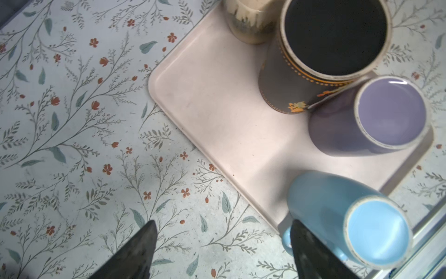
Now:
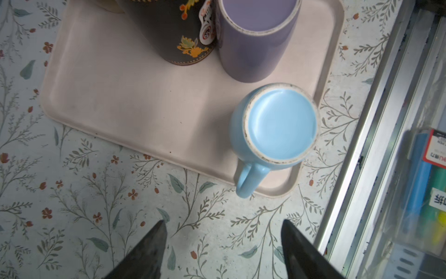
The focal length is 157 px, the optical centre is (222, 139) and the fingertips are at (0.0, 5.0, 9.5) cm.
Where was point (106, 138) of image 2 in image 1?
[187, 135]
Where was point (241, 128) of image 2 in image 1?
[343, 218]
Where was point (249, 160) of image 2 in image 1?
[331, 241]
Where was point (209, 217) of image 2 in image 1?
[241, 248]
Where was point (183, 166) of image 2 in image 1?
[239, 192]
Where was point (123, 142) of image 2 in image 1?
[199, 146]
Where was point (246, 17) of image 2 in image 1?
[368, 121]
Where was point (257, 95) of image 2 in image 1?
[368, 199]
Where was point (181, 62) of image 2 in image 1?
[278, 108]
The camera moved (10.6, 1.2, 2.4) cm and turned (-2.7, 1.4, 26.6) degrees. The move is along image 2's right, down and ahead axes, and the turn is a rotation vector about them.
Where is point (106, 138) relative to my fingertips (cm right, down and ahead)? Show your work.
Match in image 1: (187, 135)
Lens distortion: small
Without the rotation = (187, 135) rotated by (2.7, -1.4, -26.6) degrees = (183, 145)
Parallax in x = 183 − 106 = 77 px
Pixels from centre = 183 − 222 = -39 px
Depth = (focal length × move right − pixels from centre × move ahead) ÷ parallax = (157 × 10.6 − (-39) × 2.4) ÷ 77 = (1664.2 − (-93.6)) ÷ 77 = 1757.8 ÷ 77 = 22.8 cm
Right of the camera = (x − centre x) × depth ÷ focal length = (106 − 222) × 22.8 ÷ 157 = -16.8 cm
Down from the camera = (y − centre y) × depth ÷ focal length = (138 − 139) × 22.8 ÷ 157 = -0.1 cm
From the fingertips = (right, down, depth) − fingertips = (-16.8, -0.1, 22.8) − (0.0, 5.0, 9.5) = (-16.8, -5.1, 13.3) cm
Between the fingers? no
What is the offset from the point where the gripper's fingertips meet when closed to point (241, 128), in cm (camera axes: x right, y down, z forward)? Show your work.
Match in image 1: (343, 218)
Lens distortion: small
Without the rotation = (343, 218) rotated by (2.7, -1.4, -26.6) degrees = (356, 149)
Parallax in x = 356 − 241 = 115 px
Pixels from centre = 356 − 222 = 134 px
Depth = (focal length × move right − pixels from centre × move ahead) ÷ parallax = (157 × 10.6 − 134 × 2.4) ÷ 115 = (1664.2 − 321.6) ÷ 115 = 1342.6 ÷ 115 = 11.7 cm
Right of the camera = (x − centre x) × depth ÷ focal length = (241 − 222) × 11.7 ÷ 157 = 1.4 cm
Down from the camera = (y − centre y) × depth ÷ focal length = (128 − 139) × 11.7 ÷ 157 = -0.8 cm
From the fingertips = (right, down, depth) − fingertips = (1.4, -0.8, 11.7) − (0.0, 5.0, 9.5) = (1.4, -5.8, 2.2) cm
Between the fingers? no
